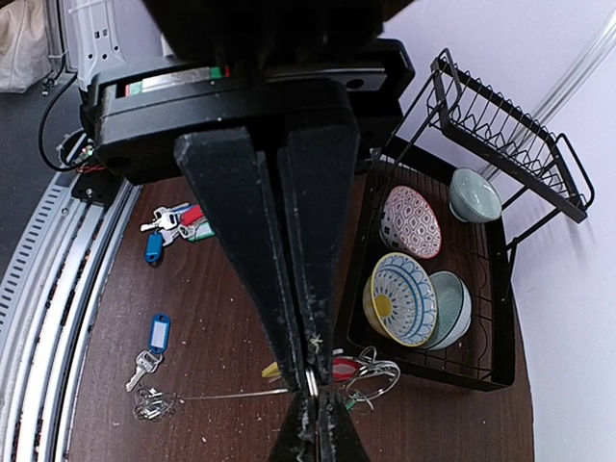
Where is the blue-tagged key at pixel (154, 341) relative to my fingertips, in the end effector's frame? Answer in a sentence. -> Go 7.3 inches left, 6.6 inches down and 7.6 inches forward.
